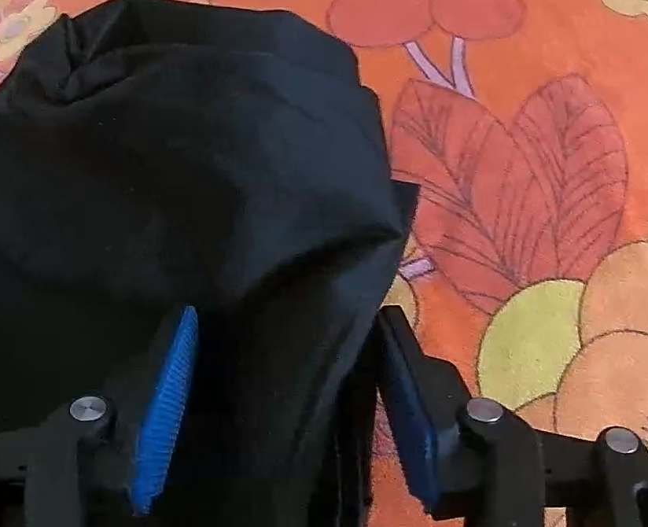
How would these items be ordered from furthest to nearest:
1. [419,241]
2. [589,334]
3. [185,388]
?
1. [419,241]
2. [589,334]
3. [185,388]

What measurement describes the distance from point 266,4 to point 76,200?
0.14m

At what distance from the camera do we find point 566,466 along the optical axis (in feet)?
0.23

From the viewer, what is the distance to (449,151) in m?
0.15

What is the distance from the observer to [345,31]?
7.29 inches

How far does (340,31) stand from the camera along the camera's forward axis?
0.608 feet

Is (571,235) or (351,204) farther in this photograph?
(571,235)

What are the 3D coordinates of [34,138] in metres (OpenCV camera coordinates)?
(-0.085, -0.035, 0.122)

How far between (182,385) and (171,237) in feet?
0.12

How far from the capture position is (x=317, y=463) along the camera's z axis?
100 mm

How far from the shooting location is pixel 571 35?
6.46 inches

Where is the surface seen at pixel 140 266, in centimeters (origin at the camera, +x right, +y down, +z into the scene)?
(-4.6, 0.1, 11.7)

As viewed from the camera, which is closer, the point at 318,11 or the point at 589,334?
the point at 589,334

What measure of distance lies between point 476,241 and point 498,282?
0.01 meters

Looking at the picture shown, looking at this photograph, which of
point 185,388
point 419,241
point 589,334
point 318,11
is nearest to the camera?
point 185,388

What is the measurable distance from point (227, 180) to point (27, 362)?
0.09 metres

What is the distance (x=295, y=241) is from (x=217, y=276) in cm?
1.9

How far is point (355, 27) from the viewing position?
0.608 ft

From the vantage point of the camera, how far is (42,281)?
0.413ft

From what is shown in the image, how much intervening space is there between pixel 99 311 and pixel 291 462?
6.6 cm

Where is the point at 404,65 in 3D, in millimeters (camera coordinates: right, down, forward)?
(32, -74, 172)

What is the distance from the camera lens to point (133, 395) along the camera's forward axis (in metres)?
0.08

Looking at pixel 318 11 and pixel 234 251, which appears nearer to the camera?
pixel 234 251
